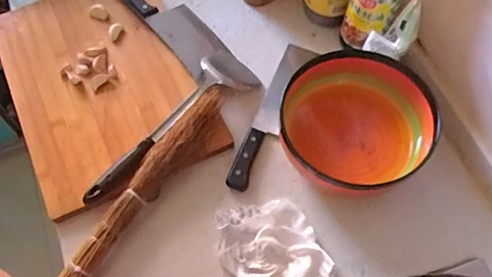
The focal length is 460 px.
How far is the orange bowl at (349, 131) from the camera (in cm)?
63.7
